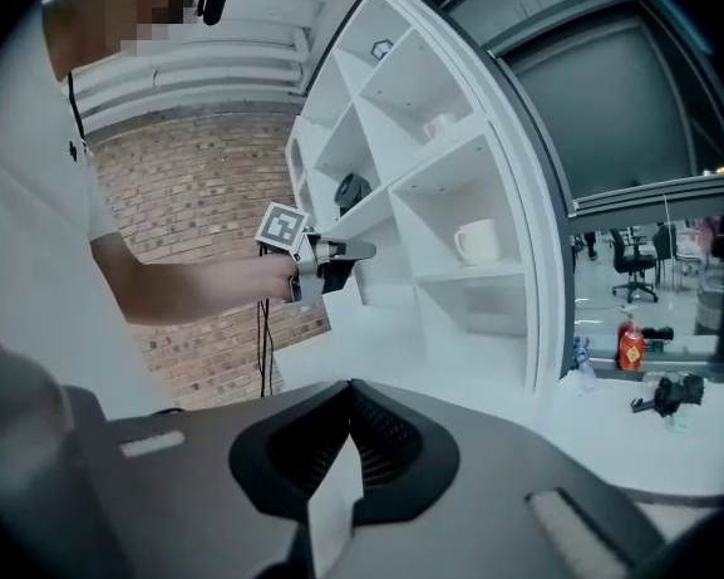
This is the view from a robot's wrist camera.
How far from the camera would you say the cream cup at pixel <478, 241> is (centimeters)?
The camera depth at the cream cup at pixel <478, 241> is 38 cm.
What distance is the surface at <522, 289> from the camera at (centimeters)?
The z-distance from the camera to the surface at <522, 289> is 51 cm.
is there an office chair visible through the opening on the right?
Yes, there's a dark office chair on the right side.
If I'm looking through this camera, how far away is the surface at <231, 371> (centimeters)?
The surface at <231, 371> appears at a camera distance of 91 cm.
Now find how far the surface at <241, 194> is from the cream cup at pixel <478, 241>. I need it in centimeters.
Between the cream cup at pixel <478, 241> and the surface at <241, 194>, the distance is 126 cm.
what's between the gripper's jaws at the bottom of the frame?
a thin, flat white piece
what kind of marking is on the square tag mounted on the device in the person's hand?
It has a blocky black-and-white fiducial-style pattern.
